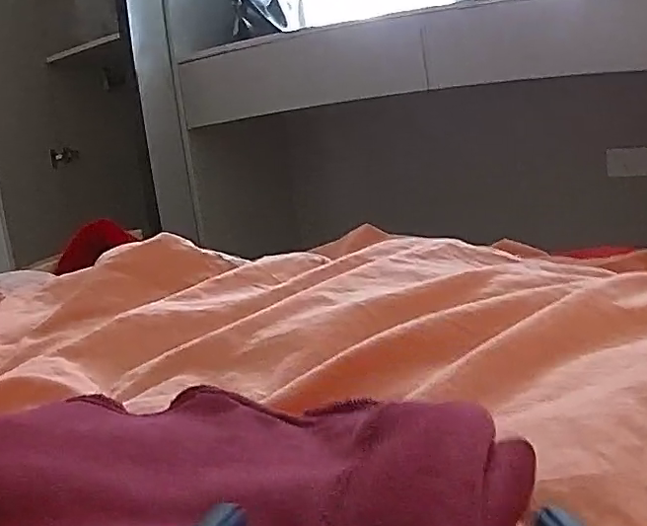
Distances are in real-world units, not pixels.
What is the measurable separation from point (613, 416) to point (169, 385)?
11.18 inches

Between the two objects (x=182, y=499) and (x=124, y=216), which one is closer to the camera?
(x=182, y=499)

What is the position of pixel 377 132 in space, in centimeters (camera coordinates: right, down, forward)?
(16.6, -41.5, 230.9)

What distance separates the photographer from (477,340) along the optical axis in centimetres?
42.5

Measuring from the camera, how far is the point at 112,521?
15.7cm

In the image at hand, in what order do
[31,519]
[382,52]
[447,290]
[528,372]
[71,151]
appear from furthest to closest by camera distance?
[71,151] > [382,52] > [447,290] > [528,372] > [31,519]

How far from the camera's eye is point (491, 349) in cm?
38.7

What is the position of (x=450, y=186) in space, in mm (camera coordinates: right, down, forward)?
(390, -243, 2256)

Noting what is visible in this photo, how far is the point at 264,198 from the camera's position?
2308mm

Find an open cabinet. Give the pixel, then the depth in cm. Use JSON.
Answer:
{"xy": [57, 35], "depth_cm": 224.7}

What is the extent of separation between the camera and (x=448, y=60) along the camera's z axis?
1663mm

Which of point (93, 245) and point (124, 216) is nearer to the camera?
point (93, 245)

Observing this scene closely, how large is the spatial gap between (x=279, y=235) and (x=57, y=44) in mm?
990

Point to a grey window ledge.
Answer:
[481, 44]

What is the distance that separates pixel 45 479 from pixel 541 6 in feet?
5.283

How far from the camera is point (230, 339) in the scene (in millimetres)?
496

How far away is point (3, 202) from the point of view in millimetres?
2073

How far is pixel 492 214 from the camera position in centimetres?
222.0

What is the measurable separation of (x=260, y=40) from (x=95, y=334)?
1.440m
